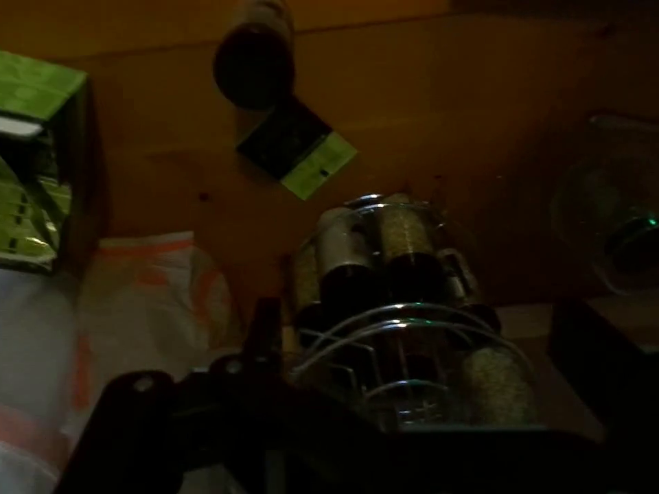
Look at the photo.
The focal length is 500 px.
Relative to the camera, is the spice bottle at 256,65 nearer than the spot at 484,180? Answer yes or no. Yes.
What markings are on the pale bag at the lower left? The pale bag has orange-red markings on it.
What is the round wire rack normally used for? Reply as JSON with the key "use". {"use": "holding spice jars"}
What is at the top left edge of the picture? A green box
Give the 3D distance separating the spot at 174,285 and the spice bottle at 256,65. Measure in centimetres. Roughly 21.5cm.
